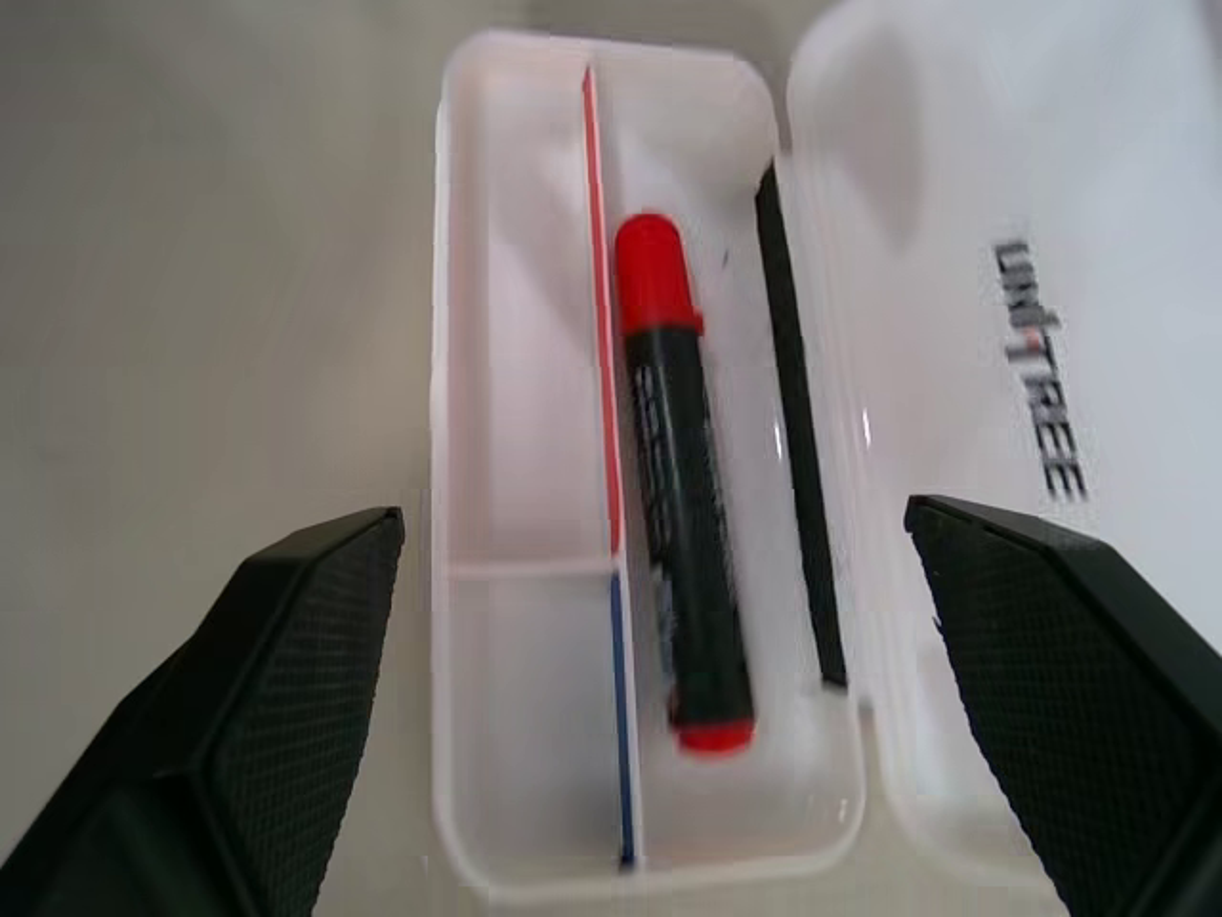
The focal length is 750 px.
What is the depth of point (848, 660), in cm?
16.2
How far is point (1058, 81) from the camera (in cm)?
14.5
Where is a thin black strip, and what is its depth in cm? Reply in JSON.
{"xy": [774, 247], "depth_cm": 19.1}
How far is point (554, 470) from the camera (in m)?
0.178
